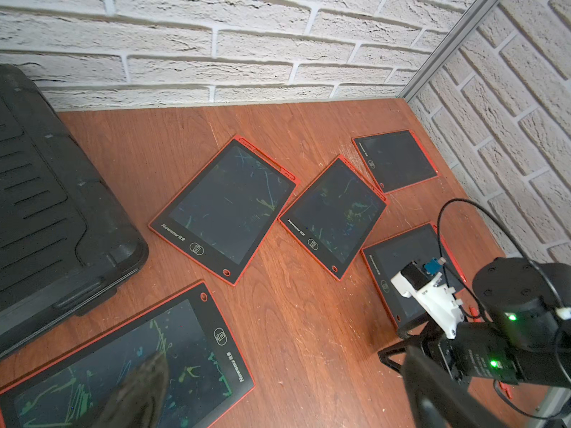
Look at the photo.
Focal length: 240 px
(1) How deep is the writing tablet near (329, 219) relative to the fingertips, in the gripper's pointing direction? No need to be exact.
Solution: around 33 cm
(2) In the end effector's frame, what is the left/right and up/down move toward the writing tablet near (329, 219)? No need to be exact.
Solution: right by 8 cm, down by 11 cm
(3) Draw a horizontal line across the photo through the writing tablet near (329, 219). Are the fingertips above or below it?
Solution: below
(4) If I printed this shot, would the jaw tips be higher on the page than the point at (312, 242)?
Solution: no
